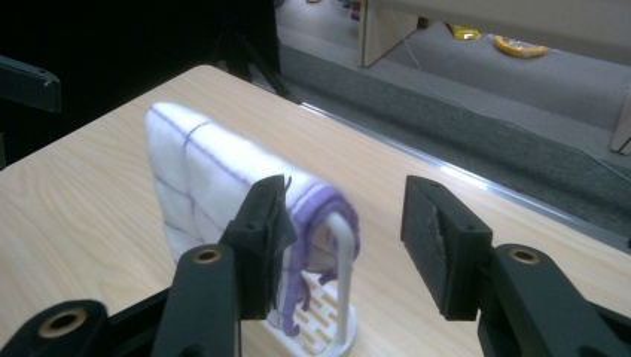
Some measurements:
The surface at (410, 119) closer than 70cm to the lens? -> No
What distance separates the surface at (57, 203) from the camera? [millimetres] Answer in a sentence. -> The depth of the surface at (57, 203) is 412mm.
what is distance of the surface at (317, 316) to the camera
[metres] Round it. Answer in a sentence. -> The depth of the surface at (317, 316) is 0.29m.
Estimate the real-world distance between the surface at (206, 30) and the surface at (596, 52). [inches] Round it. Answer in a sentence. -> The distance separating the surface at (206, 30) and the surface at (596, 52) is roughly 58in.
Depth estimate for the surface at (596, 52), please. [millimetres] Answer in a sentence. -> Measured from the camera, the surface at (596, 52) is 1121mm away.
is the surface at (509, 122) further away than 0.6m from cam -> Yes
